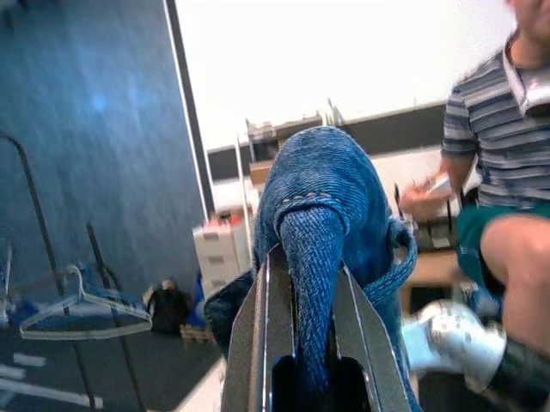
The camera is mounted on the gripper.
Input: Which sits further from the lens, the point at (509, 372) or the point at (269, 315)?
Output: point at (509, 372)
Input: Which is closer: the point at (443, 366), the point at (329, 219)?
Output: point at (329, 219)
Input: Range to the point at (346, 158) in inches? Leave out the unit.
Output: 4.0
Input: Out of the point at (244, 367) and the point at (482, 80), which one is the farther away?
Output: point at (482, 80)
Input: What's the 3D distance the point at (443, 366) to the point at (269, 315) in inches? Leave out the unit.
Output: 13.5
